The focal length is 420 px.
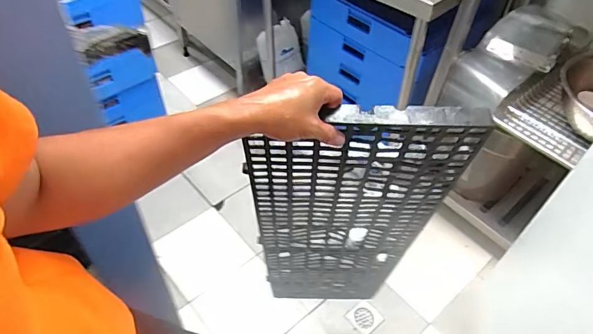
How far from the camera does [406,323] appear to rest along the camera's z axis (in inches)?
56.59

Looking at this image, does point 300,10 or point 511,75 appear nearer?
point 511,75

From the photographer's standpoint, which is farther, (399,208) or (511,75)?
(511,75)

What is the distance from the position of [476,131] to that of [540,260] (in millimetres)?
702

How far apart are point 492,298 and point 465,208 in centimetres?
44.7

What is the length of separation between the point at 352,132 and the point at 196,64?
1.907m

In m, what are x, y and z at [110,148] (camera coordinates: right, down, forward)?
(-0.176, -0.018, 0.398)

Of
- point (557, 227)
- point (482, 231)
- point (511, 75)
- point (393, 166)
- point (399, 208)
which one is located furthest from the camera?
point (482, 231)

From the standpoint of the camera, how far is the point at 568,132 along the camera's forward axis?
125.9 cm

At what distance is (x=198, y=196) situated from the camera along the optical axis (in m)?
1.691

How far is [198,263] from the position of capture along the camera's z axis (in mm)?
1542

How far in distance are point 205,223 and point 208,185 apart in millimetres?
245

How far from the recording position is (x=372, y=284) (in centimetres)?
108.5

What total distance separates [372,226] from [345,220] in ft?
0.207

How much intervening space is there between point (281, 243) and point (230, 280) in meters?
0.733

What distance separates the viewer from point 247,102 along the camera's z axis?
436 millimetres

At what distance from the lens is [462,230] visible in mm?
1657

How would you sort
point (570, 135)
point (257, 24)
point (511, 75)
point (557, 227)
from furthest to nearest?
point (257, 24)
point (511, 75)
point (570, 135)
point (557, 227)

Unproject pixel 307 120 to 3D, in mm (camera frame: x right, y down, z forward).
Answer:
(12, -50, 453)

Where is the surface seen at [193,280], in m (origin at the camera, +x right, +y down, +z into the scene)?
(-0.371, 0.412, 1.516)

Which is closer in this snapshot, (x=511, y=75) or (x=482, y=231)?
(x=511, y=75)

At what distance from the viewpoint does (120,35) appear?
0.557m

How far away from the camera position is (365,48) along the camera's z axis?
1.542 metres
